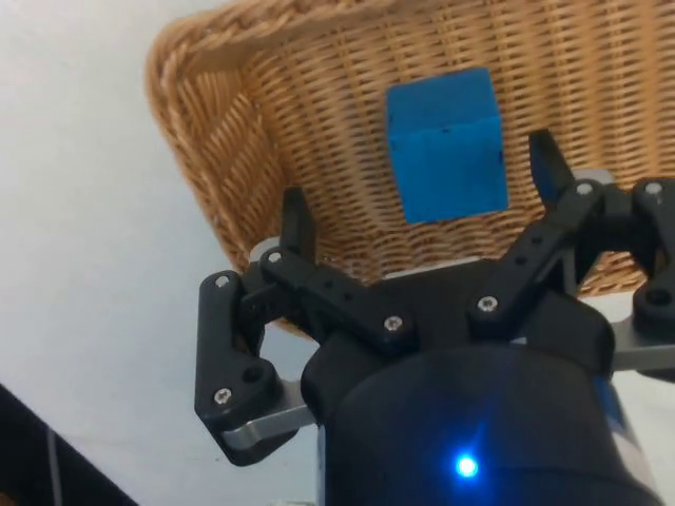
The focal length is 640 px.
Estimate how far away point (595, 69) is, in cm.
31.2
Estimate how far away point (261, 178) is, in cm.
34.5
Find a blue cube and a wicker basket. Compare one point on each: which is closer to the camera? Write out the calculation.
Blue cube: at (446, 144), depth ≈ 28.7 cm
Wicker basket: at (266, 89), depth ≈ 32.9 cm
Comparison: 28.7 < 32.9
Closer to the camera: blue cube
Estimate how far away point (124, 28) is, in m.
0.328
